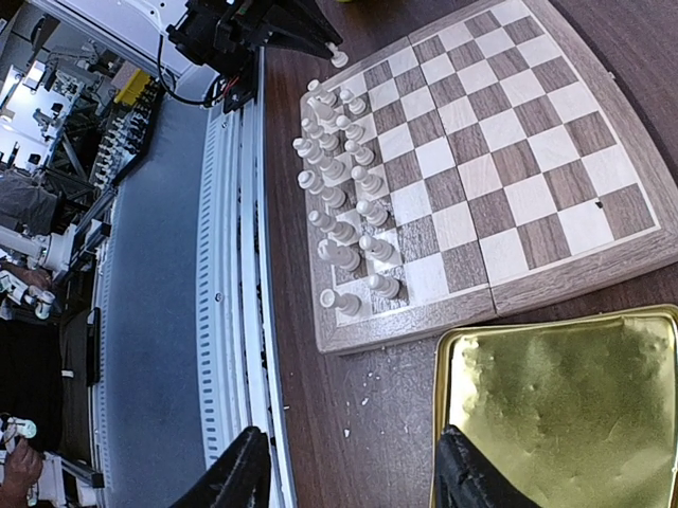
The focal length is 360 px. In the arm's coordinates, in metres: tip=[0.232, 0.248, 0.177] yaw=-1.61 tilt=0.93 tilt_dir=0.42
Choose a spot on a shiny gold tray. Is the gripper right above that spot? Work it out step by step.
Shiny gold tray: pixel (566, 402)
Going straight down, the gripper lands at: (473, 404)
Offset right in the image: about 0.064 m
Offset up in the image: about -0.005 m
Image right, in the arm's axes = (cos(yaw), sin(yaw)) = (cos(-1.61), sin(-1.61)) = (-0.039, -0.999)
Image up, in the arm's axes = (-sin(yaw), cos(yaw)) = (0.999, -0.039)
Move = offset right * image right + offset up * image up = 0.064 * (-0.039, -0.999) + (-0.005) * (0.999, -0.039) = (-0.007, -0.064) m
Target = tip + move = (0.232, 0.248) + (-0.007, -0.064) = (0.225, 0.184) m
Length of the move = sqrt((-0.007)^2 + (-0.064)^2) = 0.064 m
Lined up (within 0.02 m)? 0.064 >= 0.02, so no
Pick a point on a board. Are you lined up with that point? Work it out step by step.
Board: pixel (528, 195)
Going straight down, the gripper lands at: (473, 404)
Offset right in the image: about 0.061 m
Offset up in the image: about 0.130 m
Image right, in the arm's axes = (cos(yaw), sin(yaw)) = (cos(-1.61), sin(-1.61)) = (-0.039, -0.999)
Image up, in the arm's axes = (-sin(yaw), cos(yaw)) = (0.999, -0.039)
Move = offset right * image right + offset up * image up = 0.061 * (-0.039, -0.999) + 0.130 * (0.999, -0.039) = (0.127, -0.066) m
Target = tip + move = (0.232, 0.248) + (0.127, -0.066) = (0.359, 0.182) m
Length of the move = sqrt(0.127^2 + (-0.066)^2) = 0.143 m
Lined up (within 0.02 m)? 0.143 >= 0.02, so no
